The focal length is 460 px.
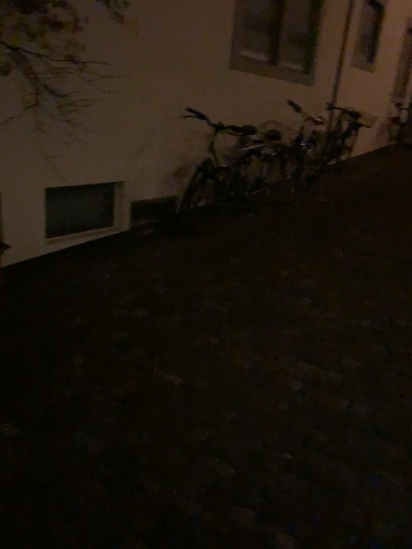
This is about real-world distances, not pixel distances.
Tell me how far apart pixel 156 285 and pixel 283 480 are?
186cm

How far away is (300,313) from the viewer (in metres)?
2.95

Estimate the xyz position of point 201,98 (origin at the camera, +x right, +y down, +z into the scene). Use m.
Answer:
(-0.03, -1.63, 4.37)

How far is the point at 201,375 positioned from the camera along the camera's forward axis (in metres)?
2.32

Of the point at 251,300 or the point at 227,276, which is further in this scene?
the point at 227,276

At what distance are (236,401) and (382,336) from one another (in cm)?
110

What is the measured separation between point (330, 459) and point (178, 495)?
62cm

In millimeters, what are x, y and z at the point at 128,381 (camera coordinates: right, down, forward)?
(-381, 564, 2266)

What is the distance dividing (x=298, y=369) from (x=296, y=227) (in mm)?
2533

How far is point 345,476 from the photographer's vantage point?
1.73 meters

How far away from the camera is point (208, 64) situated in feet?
14.3

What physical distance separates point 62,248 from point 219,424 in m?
2.21

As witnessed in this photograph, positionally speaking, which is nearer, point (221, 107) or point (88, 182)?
point (88, 182)

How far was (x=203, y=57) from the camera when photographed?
430 cm

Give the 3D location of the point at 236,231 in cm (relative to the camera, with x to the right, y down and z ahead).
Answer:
(31, -37, 450)

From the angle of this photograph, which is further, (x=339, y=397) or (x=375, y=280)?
(x=375, y=280)

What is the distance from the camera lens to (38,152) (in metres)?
3.13

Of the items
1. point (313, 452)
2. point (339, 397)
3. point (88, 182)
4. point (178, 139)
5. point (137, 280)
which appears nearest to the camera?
point (313, 452)

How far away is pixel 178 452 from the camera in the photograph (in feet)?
6.00

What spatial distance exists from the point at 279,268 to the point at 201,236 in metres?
0.97

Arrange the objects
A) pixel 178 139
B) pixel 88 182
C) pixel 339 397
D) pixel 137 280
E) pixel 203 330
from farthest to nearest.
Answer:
pixel 178 139 > pixel 88 182 > pixel 137 280 > pixel 203 330 > pixel 339 397

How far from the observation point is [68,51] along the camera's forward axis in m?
2.88

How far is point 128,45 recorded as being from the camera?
11.3 feet
